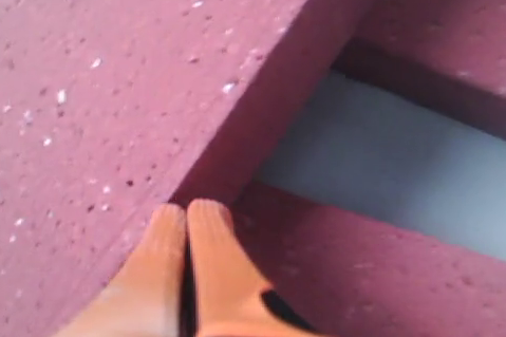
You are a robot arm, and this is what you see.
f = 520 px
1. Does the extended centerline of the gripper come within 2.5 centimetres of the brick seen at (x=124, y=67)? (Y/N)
N
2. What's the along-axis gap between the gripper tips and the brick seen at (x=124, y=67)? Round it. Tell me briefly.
Still 4 centimetres.
